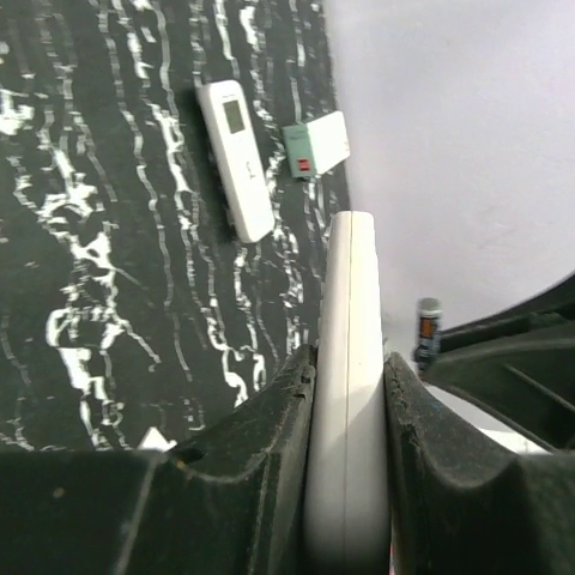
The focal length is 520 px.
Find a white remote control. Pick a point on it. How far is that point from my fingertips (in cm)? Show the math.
Where the fingertips would meet: pixel (349, 354), depth ≈ 14.9 cm
White remote control: pixel (223, 101), depth ≈ 41.1 cm
Forward = object depth − fingertip depth = 41.1 − 14.9 = 26.2 cm
Right of the fingertips ≈ -10.4 cm
Down from the fingertips ≈ -17.0 cm
Total distance = √(forward² + right² + down²) = √(26.2² + (-10.4)² + (-17.0)²) = 32.9 cm
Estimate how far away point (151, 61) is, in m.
0.362
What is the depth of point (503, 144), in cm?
74.4
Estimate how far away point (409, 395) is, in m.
0.104
